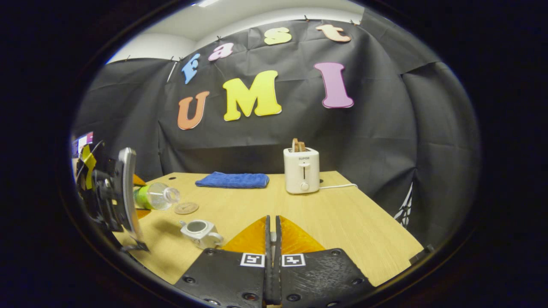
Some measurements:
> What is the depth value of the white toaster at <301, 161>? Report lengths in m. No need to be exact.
0.45 m.
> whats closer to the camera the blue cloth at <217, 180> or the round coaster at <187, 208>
The round coaster.
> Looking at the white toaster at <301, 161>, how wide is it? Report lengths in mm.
125 mm.
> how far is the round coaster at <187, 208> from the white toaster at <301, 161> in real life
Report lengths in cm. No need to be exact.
44 cm.
